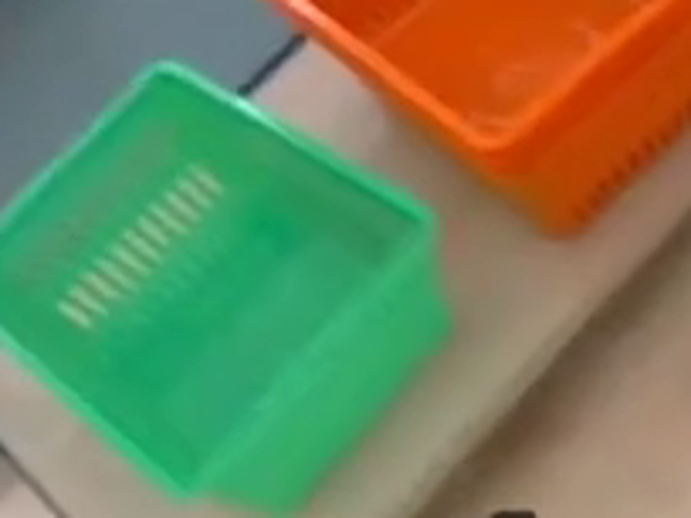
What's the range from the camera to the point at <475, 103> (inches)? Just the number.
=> 16.7
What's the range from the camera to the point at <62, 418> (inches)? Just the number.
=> 17.4
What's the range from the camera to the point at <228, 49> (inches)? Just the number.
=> 89.7
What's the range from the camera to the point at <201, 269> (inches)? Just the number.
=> 17.8
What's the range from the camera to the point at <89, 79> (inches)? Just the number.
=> 95.3
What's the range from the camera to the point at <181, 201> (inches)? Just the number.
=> 17.8
